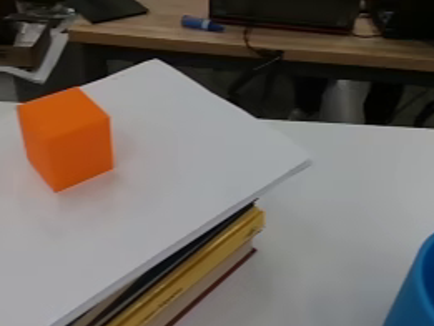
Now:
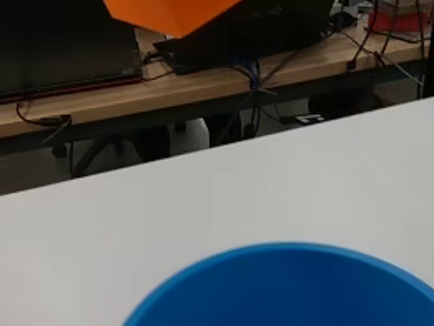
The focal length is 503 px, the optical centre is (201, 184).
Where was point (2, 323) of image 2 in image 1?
[286, 210]
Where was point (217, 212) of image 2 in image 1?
out of view
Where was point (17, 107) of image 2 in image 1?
[245, 32]
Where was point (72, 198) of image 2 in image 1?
[324, 137]
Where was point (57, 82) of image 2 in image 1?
[278, 17]
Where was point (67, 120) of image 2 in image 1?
[279, 55]
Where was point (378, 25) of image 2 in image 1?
out of view
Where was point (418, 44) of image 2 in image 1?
out of view
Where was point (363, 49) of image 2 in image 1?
out of view
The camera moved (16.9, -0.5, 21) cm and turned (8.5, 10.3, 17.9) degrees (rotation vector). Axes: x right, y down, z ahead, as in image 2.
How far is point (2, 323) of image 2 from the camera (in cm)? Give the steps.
In image 1: (286, 210)
Lens distortion: small
With the camera's turn undone = (286, 210) rotated by (-8.5, -10.3, -17.9) degrees = (212, 270)
Disparity in x = 212 - 2 = 210 px
Pixels from centre = 212 - 201 = 11 px
Depth = (focal length * move right - pixels from centre * move ahead) / disparity = (503 * 16.9 - 11 * 21) / 210 = (8500.7 - 231) / 210 = 8269.7 / 210 = 39.4 cm
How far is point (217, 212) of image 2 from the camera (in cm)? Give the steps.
In image 1: out of view, so can't triangulate
Depth by eye ~ 48.9 cm
